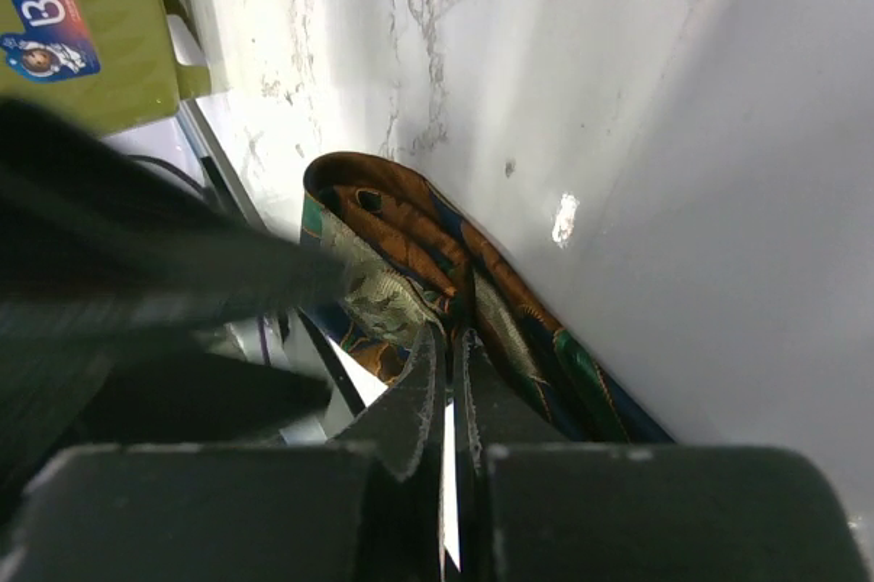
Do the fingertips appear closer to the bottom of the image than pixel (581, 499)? No.
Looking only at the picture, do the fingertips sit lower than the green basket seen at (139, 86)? Yes.
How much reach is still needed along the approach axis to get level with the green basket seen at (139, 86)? 10.0 inches.
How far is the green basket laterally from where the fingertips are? Left 8.3 inches.
